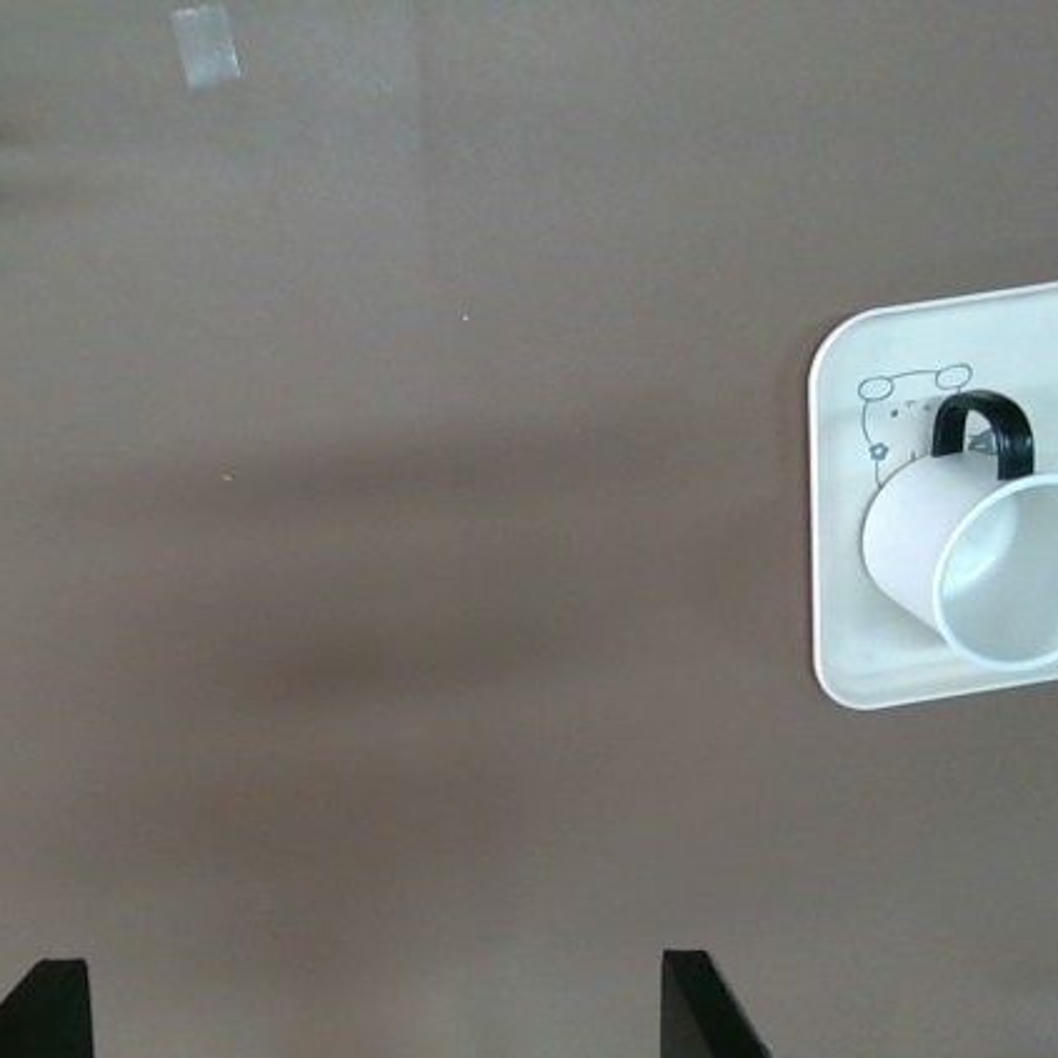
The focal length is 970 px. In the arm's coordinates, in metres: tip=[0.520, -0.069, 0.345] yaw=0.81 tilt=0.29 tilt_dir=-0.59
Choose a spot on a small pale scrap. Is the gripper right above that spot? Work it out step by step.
Small pale scrap: at (211, 61)
Going straight down, the gripper lands at: (385, 484)
Error right in the picture ≈ -0.070 m
Error up in the picture ≈ 0.192 m
Picture right, in the arm's axes = (cos(yaw), sin(yaw)) = (cos(0.81), sin(0.81)) = (0.689, 0.724)
Picture up, in the arm's axes = (-sin(yaw), cos(yaw)) = (-0.724, 0.689)
Move = error right · picture right + error up · picture up = -0.070 · (0.689, 0.724) + 0.192 · (-0.724, 0.689) = (-0.187, 0.082) m
Goal = tip + move = (0.520, -0.069) + (-0.187, 0.082) = (0.333, 0.013) m
Length of the move = √((-0.187)² + 0.082²) = 0.204 m
Lined up (within 0.02 m)? 0.204 ≥ 0.02, so no
